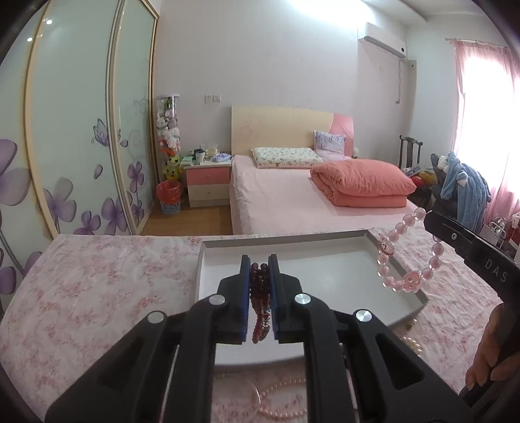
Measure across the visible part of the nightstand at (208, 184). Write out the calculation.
Real span ≈ 45.6 cm
Endpoints: (207, 161), (210, 206)
Span in pixels = √((210 - 207)² + (206 - 161)²) = 45 px
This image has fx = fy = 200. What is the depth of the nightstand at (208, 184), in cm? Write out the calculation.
Depth = focal length · real span / span in pixels = 200 · 45.6 / 45 = 202.7 cm
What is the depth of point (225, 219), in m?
1.847
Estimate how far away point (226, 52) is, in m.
1.612
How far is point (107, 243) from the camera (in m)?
0.340
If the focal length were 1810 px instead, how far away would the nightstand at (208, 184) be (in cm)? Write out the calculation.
Depth = focal length · real span / span in pixels = 1810 · 45.6 / 45 = 1834.1 cm
